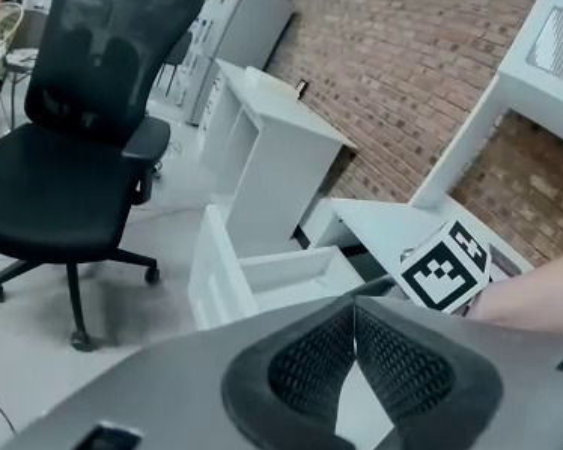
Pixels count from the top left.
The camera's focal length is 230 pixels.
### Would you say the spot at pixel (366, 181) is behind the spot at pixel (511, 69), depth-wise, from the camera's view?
yes

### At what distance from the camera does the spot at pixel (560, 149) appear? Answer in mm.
371

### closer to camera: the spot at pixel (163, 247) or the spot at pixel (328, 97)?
spot at pixel (163, 247)

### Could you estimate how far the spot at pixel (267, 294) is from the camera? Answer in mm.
479

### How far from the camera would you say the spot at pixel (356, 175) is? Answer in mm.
1197

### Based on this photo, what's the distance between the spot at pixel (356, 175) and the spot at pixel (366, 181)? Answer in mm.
83

